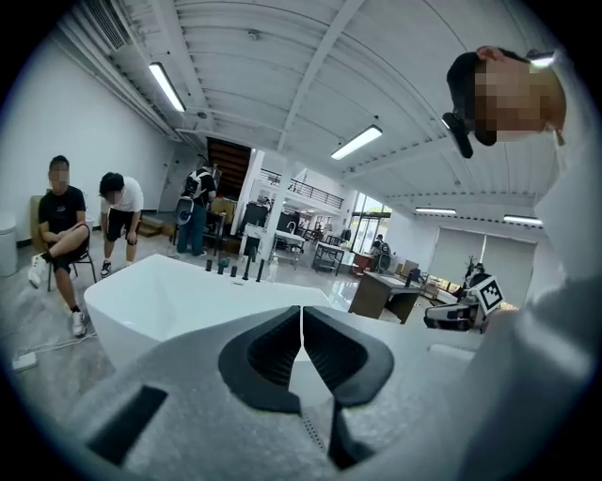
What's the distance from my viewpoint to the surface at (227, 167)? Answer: It's 369.3 centimeters away.
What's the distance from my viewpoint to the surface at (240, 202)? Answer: It's 329.0 centimeters away.
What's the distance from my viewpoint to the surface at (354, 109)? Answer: It's 150.1 centimeters away.
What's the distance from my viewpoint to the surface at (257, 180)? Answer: It's 446.7 centimeters away.
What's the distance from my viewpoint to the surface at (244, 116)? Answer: It's 213.7 centimeters away.
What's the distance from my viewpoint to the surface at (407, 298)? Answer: It's 171.5 centimeters away.
